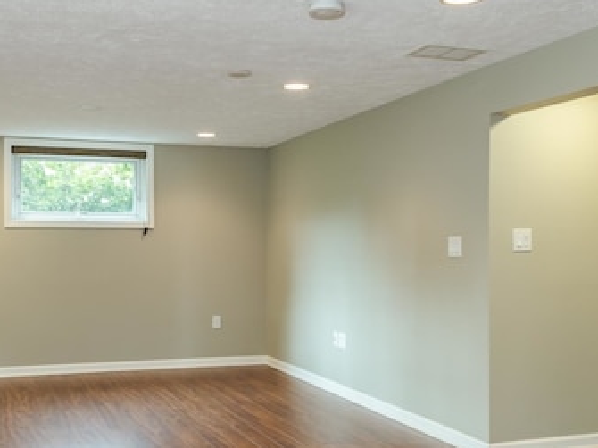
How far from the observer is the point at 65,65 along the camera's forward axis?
3954 millimetres

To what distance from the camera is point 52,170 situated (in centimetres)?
672

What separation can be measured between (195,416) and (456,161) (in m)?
2.44

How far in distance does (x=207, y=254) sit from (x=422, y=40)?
401cm

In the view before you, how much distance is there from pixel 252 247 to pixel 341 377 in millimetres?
1992

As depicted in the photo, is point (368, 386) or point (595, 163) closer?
point (595, 163)

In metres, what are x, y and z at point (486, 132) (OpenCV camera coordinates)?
(1.04, -0.50, 4.21)

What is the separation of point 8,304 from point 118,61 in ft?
11.2

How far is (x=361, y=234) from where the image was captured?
556 centimetres

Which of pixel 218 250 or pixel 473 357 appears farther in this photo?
pixel 218 250

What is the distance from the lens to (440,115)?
464cm

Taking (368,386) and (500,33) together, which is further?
(368,386)

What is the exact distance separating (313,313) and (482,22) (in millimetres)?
3515

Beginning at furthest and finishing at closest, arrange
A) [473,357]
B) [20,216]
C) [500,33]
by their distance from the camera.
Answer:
[20,216]
[473,357]
[500,33]

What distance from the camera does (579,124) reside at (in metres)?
4.44

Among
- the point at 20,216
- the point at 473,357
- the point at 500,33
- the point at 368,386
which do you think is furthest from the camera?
the point at 20,216

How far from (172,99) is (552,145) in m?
2.41

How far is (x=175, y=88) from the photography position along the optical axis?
4611 millimetres

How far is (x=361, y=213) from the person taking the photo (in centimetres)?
557

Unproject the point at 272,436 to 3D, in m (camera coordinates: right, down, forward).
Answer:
(-0.17, 1.33, 4.55)

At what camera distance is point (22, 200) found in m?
6.59

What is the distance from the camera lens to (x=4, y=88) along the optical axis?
449 centimetres

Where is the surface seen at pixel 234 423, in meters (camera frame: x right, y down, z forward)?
(-0.43, 1.34, 4.85)
